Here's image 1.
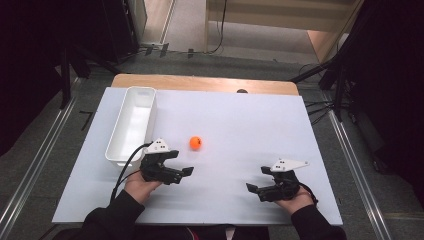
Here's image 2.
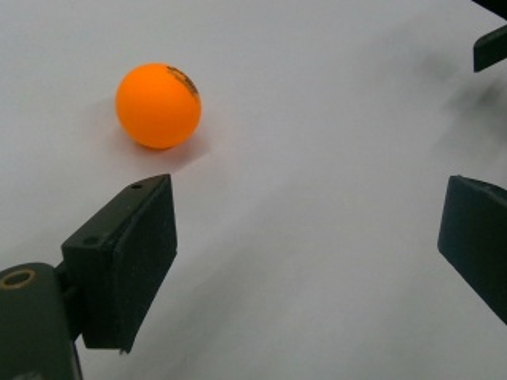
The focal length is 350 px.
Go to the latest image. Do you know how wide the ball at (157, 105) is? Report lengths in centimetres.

3.8

